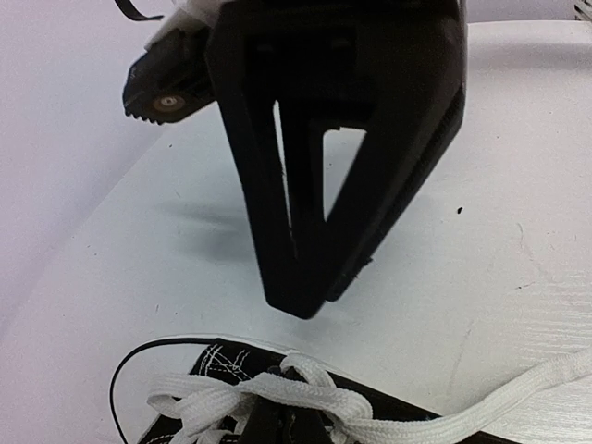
From fingertips to the shoe at <247, 392>, what's the distance? Tell me briefly.
Answer:
Approximately 1.5 centimetres.
